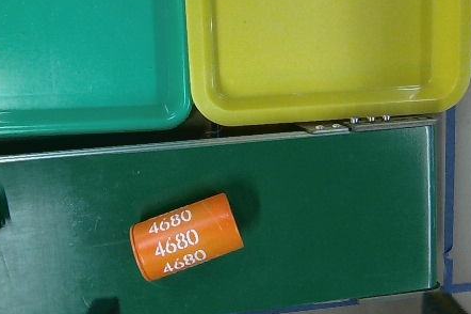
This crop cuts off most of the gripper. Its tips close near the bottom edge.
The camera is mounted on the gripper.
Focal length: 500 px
How far is the orange cylinder at x=192, y=234 beyond where the jaws currently end, along the gripper axis?
1) 11.9 centimetres
2) 22.0 centimetres
3) 40.9 centimetres
4) 6.4 centimetres
Answer:
2
Do we move right or left to line up with the orange cylinder at x=192, y=234?
1) left
2) right
Answer:
1
